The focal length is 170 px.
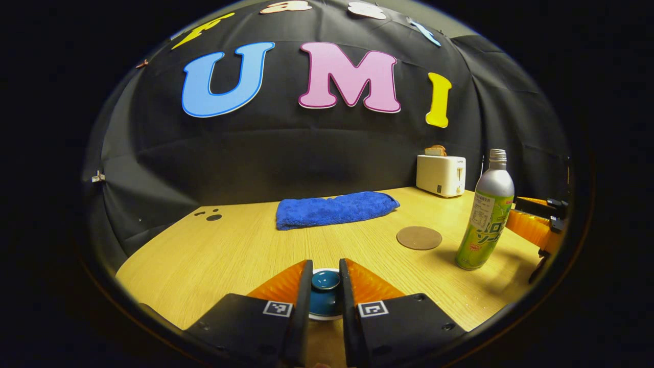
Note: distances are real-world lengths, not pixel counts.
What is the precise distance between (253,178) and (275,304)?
490mm

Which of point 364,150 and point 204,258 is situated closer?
point 204,258

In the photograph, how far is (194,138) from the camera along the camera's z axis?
1.237ft

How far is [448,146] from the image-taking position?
535 millimetres

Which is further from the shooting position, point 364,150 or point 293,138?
point 364,150

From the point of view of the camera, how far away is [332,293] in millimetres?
102

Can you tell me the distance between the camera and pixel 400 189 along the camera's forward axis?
0.608 meters

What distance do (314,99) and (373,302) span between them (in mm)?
518

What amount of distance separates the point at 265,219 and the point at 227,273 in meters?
0.242

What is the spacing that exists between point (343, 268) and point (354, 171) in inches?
17.69

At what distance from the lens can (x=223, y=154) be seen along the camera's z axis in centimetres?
43.3

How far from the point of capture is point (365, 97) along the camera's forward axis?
0.439 metres

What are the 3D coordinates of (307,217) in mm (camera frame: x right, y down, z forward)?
(-44, 72, 369)

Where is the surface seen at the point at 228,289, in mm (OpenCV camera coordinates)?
(-132, 151, 150)

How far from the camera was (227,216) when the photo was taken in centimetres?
42.9

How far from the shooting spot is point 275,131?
1.446ft

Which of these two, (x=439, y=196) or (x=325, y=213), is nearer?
(x=325, y=213)
